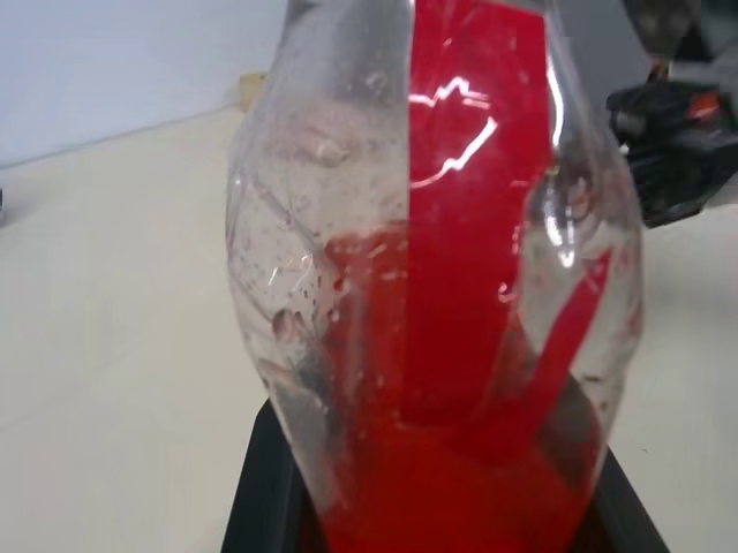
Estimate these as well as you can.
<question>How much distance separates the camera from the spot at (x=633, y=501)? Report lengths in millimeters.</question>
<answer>65 mm.</answer>
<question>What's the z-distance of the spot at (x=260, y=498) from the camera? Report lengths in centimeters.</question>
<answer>6 cm.</answer>
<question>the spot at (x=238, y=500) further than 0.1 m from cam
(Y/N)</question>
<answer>N.</answer>
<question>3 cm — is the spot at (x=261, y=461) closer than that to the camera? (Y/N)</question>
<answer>N.</answer>
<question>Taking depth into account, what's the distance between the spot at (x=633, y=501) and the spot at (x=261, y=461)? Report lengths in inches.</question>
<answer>2 in.</answer>
